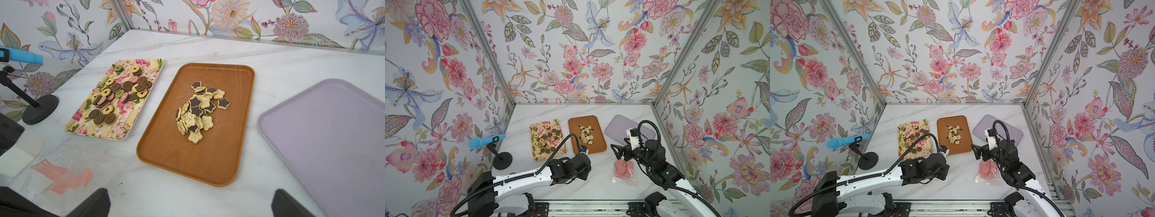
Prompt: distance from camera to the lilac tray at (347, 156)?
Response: Approximately 28.6 cm.

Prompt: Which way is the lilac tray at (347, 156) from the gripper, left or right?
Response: Right.

